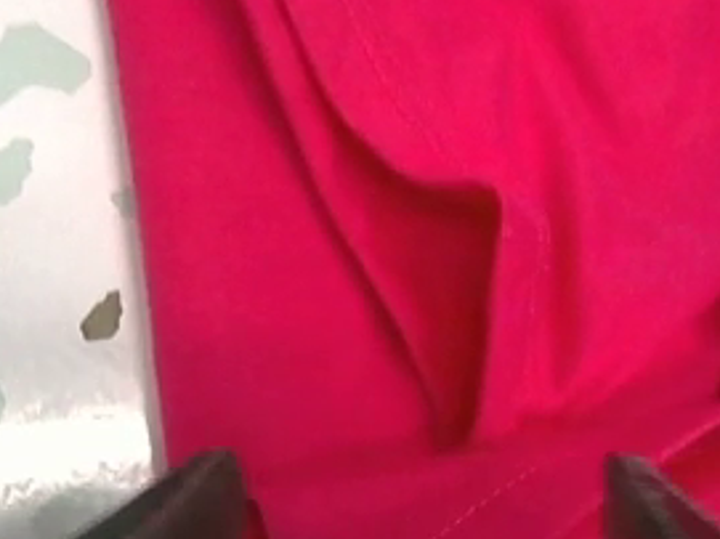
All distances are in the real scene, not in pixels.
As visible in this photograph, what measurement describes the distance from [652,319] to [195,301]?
9.7 centimetres

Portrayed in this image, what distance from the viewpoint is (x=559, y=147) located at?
0.778ft

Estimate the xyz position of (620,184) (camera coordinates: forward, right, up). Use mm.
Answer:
(240, 62, 20)

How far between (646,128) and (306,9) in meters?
0.091

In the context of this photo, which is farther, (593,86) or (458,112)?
(593,86)

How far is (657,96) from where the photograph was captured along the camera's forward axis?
254mm

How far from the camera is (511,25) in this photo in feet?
0.808

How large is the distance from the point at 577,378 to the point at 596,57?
3.40 inches

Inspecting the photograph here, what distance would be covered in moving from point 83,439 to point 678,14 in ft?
0.589

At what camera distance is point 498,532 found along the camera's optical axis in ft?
0.625

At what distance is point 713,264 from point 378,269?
3.25 inches

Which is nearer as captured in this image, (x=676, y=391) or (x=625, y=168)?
(x=676, y=391)

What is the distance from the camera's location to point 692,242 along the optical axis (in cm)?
23.8

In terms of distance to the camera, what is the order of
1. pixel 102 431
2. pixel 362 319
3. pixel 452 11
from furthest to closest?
pixel 452 11, pixel 362 319, pixel 102 431

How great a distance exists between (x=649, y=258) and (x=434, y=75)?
0.208 feet

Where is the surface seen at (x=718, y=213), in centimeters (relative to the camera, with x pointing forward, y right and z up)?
(24.7, 8.8, 1.4)

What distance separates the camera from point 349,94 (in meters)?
0.214

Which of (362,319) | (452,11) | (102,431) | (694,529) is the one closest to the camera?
(694,529)

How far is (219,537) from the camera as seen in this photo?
0.133 metres

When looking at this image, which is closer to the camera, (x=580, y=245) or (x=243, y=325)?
(x=243, y=325)

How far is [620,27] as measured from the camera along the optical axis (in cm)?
25.5

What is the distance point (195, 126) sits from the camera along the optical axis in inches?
8.15

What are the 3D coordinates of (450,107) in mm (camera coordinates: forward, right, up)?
(227, 20, 35)
